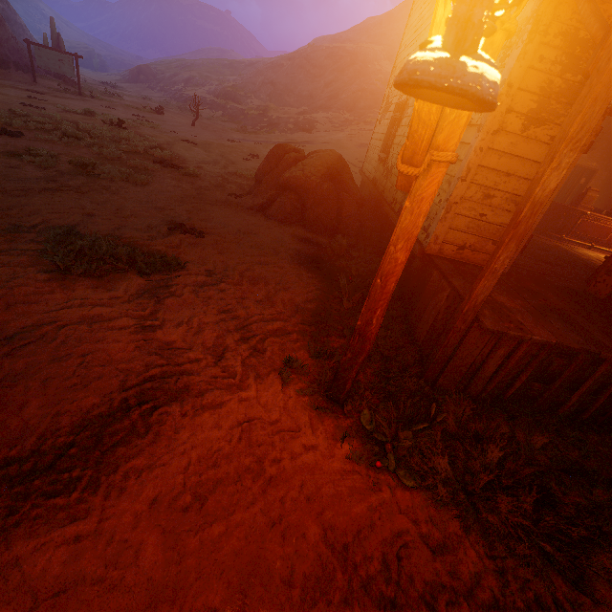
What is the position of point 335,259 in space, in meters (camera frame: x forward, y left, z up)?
(6.33, -0.60, 0.96)

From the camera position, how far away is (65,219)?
4973mm

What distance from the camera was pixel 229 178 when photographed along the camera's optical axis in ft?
34.1

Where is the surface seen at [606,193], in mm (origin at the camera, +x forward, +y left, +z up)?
(11328, -11133, 4160)

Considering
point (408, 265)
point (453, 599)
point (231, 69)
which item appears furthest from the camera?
point (231, 69)

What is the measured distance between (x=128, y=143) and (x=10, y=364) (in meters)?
11.4

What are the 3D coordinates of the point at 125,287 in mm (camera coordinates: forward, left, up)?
(3801, 2239, 232)

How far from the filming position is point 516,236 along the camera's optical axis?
2.64m

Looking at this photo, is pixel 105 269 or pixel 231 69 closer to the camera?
pixel 105 269

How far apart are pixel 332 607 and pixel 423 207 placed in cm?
245

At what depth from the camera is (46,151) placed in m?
7.44

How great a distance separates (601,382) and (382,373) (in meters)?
2.39

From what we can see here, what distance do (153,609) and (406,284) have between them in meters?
4.68

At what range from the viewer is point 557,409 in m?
3.77

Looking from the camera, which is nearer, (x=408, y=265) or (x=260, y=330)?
(x=260, y=330)

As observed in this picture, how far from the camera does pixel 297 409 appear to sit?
2834mm

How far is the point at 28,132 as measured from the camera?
29.4ft

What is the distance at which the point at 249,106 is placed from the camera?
3192 centimetres

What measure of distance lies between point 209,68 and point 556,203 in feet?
193

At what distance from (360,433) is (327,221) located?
563 centimetres

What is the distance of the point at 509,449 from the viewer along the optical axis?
2.69 metres

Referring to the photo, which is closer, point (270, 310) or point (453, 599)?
point (453, 599)

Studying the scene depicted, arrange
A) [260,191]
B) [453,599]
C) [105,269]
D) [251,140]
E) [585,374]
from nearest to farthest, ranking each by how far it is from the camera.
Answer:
[453,599] < [585,374] < [105,269] < [260,191] < [251,140]
